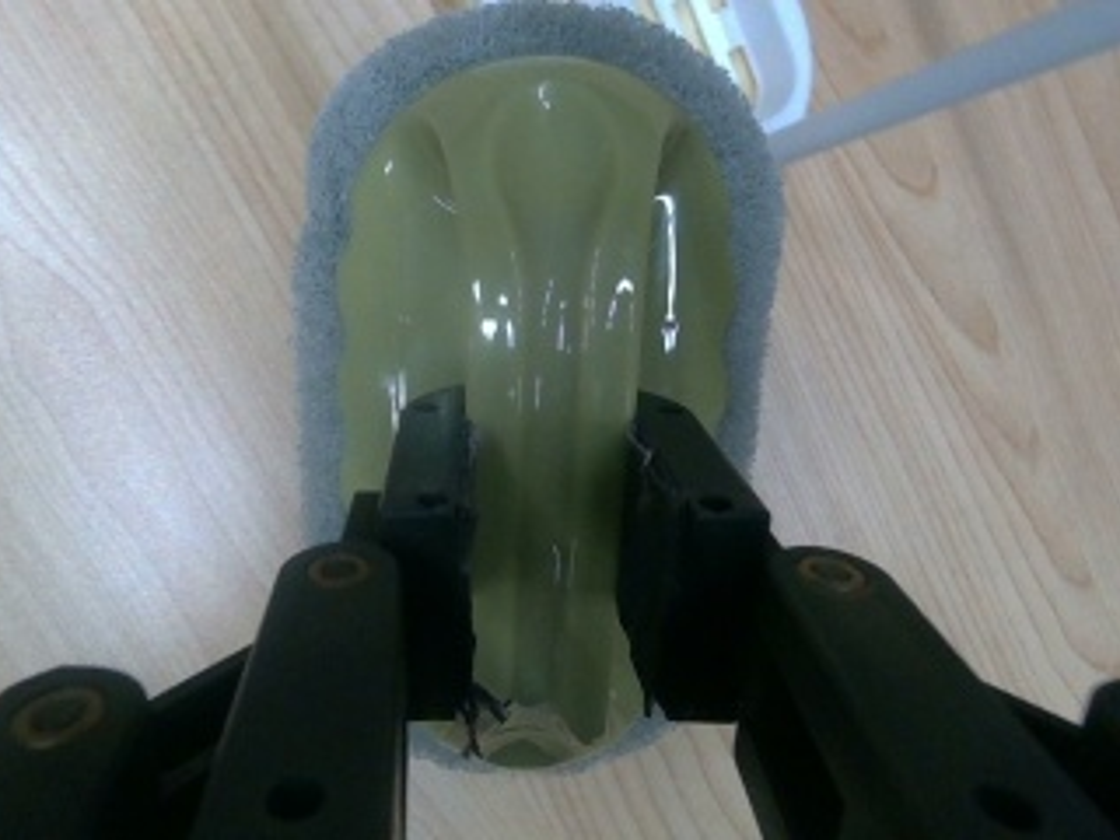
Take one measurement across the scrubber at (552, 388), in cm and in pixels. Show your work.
Actual span ≈ 7.8 cm
Edge pixels: (299, 356), (758, 414)
Apparent span = sqrt((758 - 299)^2 + (414 - 356)^2) = 463 px
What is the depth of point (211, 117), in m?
0.179
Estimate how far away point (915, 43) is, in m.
0.205
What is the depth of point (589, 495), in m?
0.095
